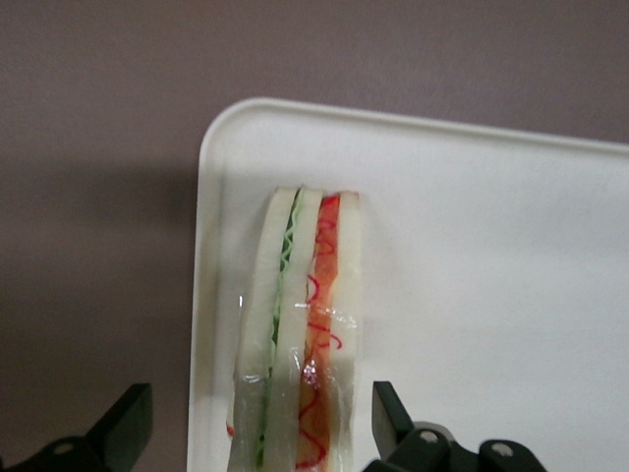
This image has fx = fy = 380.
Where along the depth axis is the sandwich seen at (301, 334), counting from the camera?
about 6.1 inches
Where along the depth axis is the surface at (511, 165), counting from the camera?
about 8.7 inches
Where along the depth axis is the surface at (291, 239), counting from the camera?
about 6.9 inches
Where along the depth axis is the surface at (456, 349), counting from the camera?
about 9.6 inches
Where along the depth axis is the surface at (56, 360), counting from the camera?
about 9.3 inches
